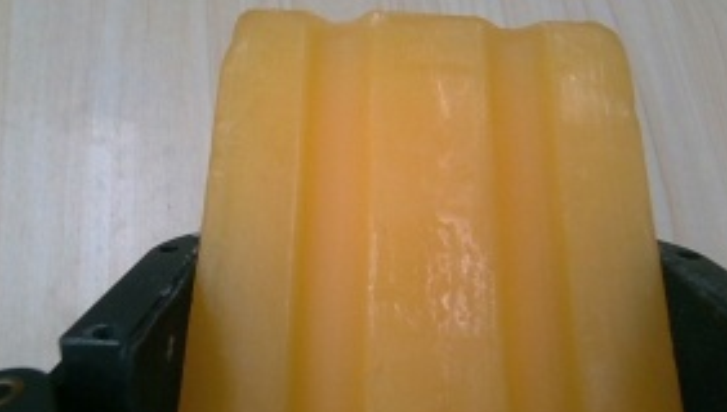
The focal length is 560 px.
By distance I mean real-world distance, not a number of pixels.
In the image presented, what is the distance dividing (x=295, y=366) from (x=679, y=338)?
0.05 metres

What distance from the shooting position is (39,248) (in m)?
0.21

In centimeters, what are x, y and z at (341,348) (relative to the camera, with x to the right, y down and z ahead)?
(-0.3, 2.0, 7.6)

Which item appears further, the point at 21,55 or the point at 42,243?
the point at 21,55

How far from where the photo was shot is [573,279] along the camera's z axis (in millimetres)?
79

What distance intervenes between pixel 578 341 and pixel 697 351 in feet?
0.05

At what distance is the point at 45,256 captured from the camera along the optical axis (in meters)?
0.21

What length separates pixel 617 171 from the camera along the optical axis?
8.4cm

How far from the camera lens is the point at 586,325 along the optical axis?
0.251 ft

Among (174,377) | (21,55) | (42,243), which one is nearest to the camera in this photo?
(174,377)

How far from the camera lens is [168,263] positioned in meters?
0.08

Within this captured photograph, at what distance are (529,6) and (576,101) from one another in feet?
0.62

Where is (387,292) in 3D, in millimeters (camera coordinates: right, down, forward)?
(3, 12, 77)

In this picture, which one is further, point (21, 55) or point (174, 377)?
point (21, 55)

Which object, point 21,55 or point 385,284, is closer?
point 385,284

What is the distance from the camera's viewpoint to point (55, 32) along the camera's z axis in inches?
9.49

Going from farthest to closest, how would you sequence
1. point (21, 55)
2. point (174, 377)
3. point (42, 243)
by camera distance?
point (21, 55)
point (42, 243)
point (174, 377)

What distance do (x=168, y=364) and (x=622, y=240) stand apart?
0.214 ft

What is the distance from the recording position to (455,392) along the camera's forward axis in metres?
0.07

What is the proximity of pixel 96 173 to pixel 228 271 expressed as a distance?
16.9 centimetres

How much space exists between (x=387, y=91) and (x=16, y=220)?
189 mm

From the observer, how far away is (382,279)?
0.08m

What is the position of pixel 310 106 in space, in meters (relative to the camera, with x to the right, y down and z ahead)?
(-0.008, -0.015, 0.088)
